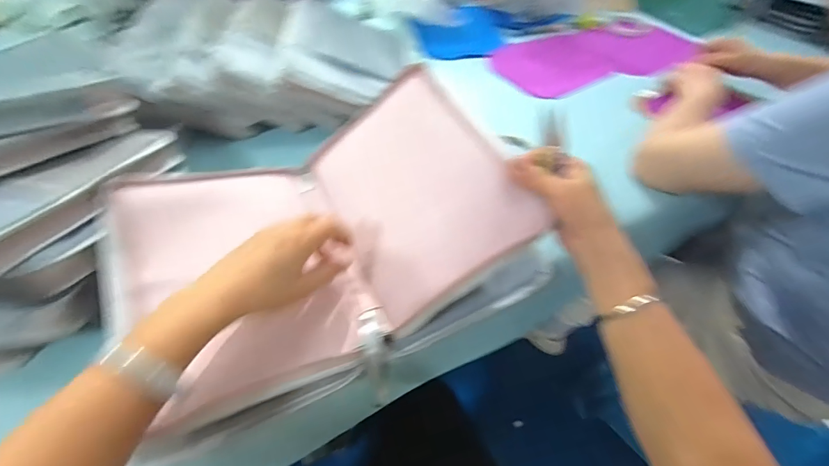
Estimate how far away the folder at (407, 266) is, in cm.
40.2
